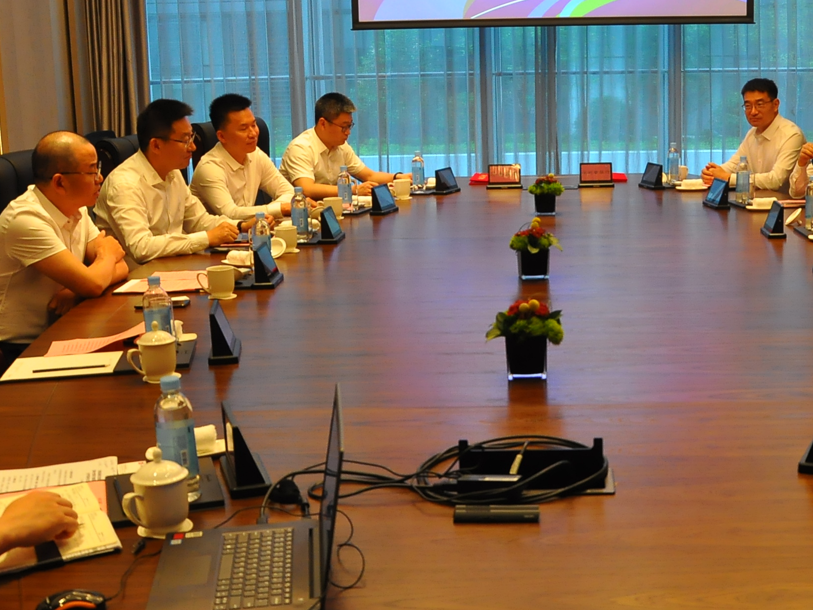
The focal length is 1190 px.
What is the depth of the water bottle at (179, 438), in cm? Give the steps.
Edges: (173, 373), (188, 502)
Actual size ≈ 21.5 cm
Apparent size = √((188 − 173)² + (502 − 373)²) = 130 px
Distance = focal length × actual size / apparent size = 1190 × 21.5 / 130 = 196.8 cm
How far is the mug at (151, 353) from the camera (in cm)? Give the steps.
Edges: (152, 331), (151, 383)
Actual size ≈ 12.7 cm
Apparent size = √((152 − 151)² + (383 − 331)²) = 52 px
Distance = focal length × actual size / apparent size = 1190 × 12.7 / 52 = 290.6 cm
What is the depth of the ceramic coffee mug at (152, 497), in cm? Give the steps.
Edges: (157, 446), (157, 538)
Actual size ≈ 15.0 cm
Apparent size = 538 − 446 = 92 px
Distance = focal length × actual size / apparent size = 1190 × 15.0 / 92 = 194.0 cm
